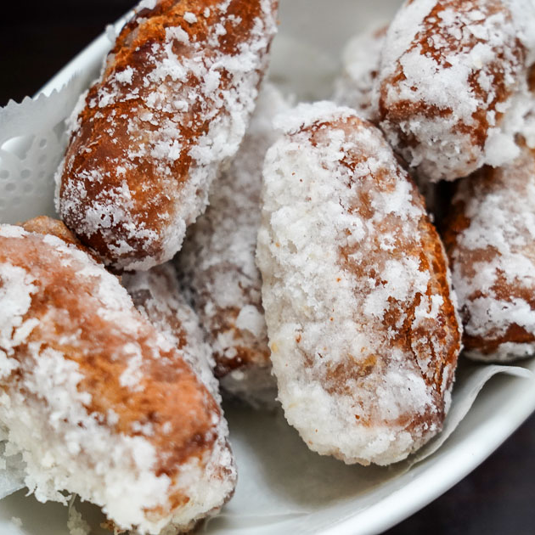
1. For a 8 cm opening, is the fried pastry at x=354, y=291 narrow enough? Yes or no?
Yes
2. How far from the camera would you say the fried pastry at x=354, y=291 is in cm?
The distance from the camera to the fried pastry at x=354, y=291 is 20.1 cm.
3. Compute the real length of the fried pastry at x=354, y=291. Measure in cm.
The longest side of the fried pastry at x=354, y=291 is approximately 7.0 cm.
